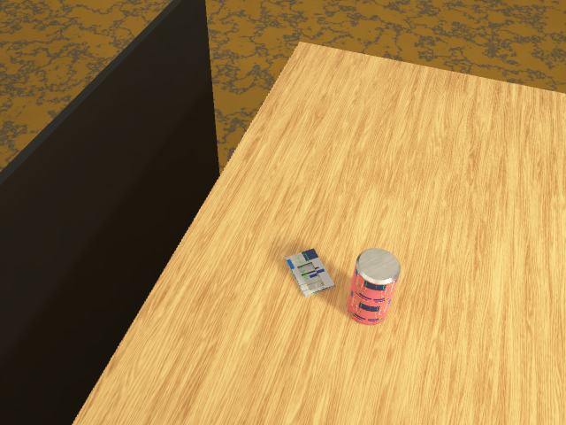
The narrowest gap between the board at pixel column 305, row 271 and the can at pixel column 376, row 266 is 3 cm.
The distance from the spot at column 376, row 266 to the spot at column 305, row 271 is 17 cm.
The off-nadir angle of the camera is 42°.
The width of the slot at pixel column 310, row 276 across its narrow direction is 3 cm.
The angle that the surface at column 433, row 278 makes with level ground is 0°.
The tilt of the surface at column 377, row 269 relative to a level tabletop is 0°.
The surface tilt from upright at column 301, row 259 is 89°.
